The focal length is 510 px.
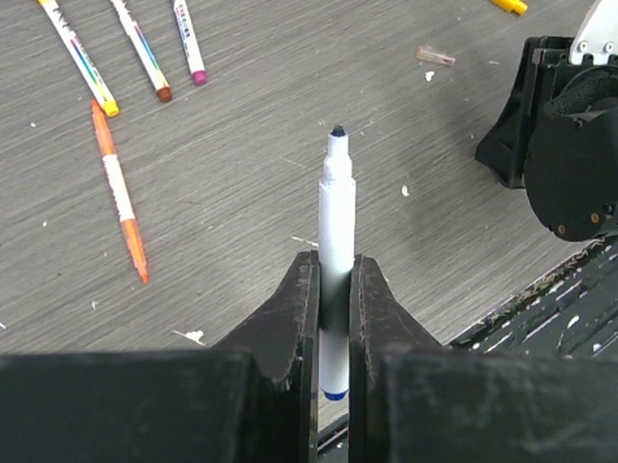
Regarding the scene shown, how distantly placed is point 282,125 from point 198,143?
0.065 meters

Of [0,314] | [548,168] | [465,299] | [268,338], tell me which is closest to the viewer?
[268,338]

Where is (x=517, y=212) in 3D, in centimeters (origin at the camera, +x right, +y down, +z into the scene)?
(17.1, -1.5, 40.8)

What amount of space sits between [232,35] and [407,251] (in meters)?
0.220

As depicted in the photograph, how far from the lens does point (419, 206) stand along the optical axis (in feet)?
1.301

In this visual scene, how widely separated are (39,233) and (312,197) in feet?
0.622

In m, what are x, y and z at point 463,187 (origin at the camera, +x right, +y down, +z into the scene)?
(0.126, -0.035, 0.405)

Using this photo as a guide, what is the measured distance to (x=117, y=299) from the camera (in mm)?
352

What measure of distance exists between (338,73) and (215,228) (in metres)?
0.161

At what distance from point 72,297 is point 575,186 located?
12.23 inches

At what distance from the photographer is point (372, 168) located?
1.302 ft

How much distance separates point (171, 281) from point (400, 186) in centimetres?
18.5

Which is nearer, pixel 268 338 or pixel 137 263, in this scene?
pixel 268 338

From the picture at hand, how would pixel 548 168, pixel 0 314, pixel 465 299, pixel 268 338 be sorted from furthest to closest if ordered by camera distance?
pixel 465 299 > pixel 0 314 > pixel 548 168 > pixel 268 338

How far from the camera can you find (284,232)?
0.377 metres

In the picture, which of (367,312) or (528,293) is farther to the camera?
(528,293)

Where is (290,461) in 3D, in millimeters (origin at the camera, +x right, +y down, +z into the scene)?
(-2, 28, 63)

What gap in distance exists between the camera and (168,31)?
15.53 inches

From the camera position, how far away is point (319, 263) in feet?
0.434

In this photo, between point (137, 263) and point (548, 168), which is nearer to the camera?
point (548, 168)

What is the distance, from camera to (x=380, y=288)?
0.116 metres

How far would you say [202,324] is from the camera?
0.357m

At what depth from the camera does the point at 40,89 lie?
37.1 centimetres
